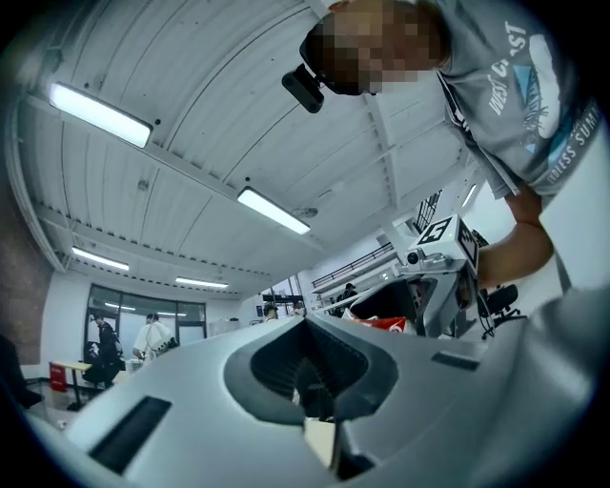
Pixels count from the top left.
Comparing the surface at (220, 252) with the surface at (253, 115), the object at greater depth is the surface at (220, 252).
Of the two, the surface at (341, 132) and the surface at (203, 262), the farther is the surface at (203, 262).
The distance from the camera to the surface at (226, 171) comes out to 1.6 m.
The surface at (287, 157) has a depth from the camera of 1.8 m.
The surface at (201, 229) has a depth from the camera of 2.3 m.
